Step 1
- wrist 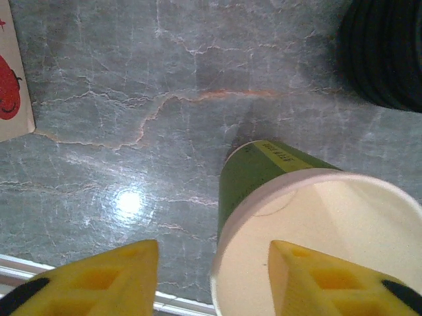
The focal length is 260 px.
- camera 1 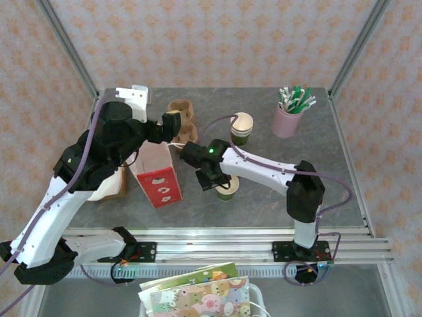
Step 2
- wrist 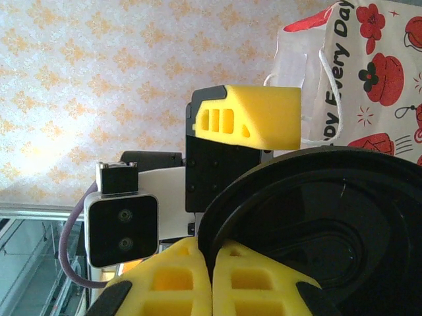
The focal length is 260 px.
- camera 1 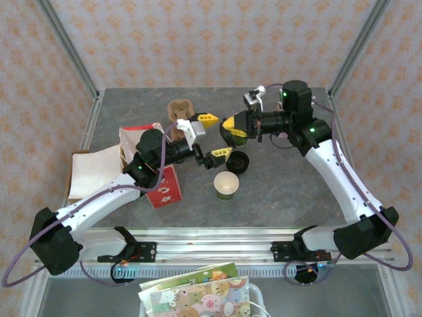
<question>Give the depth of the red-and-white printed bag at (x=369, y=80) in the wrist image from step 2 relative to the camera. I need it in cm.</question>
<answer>27.0 cm</answer>
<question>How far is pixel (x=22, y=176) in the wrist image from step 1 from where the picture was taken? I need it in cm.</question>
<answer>19.1 cm</answer>
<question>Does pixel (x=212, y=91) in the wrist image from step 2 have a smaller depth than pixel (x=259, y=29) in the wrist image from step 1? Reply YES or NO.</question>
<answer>YES</answer>
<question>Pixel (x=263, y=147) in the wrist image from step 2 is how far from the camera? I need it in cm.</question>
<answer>9.4 cm</answer>
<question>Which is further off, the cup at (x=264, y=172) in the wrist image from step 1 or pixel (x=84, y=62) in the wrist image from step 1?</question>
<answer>Pixel (x=84, y=62) in the wrist image from step 1</answer>
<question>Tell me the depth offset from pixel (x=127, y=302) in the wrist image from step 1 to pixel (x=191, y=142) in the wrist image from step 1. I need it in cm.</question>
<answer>12.7 cm</answer>
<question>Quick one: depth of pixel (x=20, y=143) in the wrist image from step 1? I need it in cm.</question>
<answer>18.4 cm</answer>
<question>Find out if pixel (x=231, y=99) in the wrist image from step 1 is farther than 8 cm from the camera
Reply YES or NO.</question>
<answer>YES</answer>
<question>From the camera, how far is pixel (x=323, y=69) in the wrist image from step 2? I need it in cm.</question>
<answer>25.5 cm</answer>
